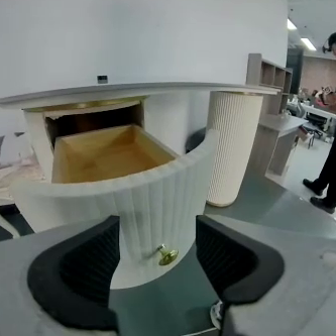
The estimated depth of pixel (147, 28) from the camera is 628 mm.
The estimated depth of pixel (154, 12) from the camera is 590 mm.
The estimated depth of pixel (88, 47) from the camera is 547 mm.
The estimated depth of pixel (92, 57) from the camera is 586 mm.
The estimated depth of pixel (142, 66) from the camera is 732 mm.
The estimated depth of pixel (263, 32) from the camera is 1032 mm.
